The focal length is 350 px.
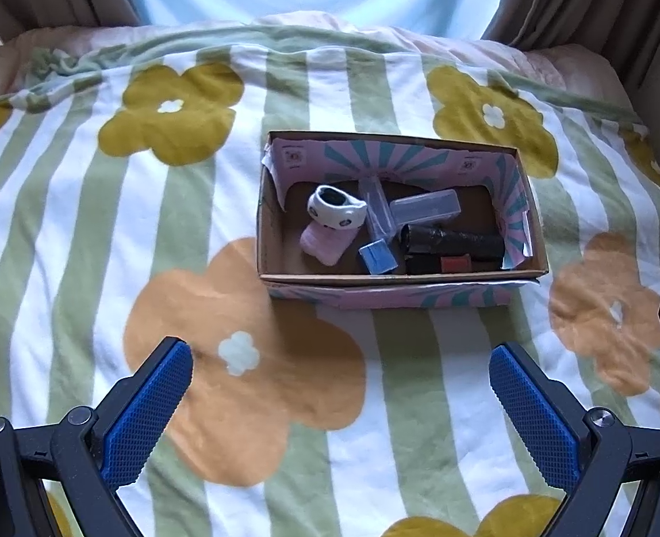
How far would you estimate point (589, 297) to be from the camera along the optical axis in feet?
1.44

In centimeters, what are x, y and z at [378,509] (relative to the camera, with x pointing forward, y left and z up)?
(30.7, -4.7, -25.3)

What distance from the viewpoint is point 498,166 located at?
1.400 ft

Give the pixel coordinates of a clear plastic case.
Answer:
[426, 206]

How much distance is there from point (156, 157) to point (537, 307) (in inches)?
23.30

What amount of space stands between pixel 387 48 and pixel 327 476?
0.71 meters

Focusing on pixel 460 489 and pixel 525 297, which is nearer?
pixel 460 489

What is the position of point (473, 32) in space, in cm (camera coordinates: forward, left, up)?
(82.2, -42.5, 69.6)

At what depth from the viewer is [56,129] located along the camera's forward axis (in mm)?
502

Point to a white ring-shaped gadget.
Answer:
(335,206)

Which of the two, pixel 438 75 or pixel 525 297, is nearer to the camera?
pixel 525 297

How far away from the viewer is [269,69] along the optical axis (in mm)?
550

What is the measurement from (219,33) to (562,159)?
2.324ft

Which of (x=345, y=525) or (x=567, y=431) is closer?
(x=567, y=431)

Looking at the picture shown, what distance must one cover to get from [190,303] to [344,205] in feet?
0.71

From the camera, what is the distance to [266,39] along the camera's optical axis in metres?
0.57

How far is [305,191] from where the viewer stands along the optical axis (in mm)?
464

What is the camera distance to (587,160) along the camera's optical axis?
0.50 m

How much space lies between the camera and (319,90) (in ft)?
1.83

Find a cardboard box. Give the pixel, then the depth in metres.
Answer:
(535, 235), 0.366 metres

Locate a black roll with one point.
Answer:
[455, 242]

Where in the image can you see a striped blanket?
(55, 246)

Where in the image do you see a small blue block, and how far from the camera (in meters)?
(377, 256), 0.414 meters
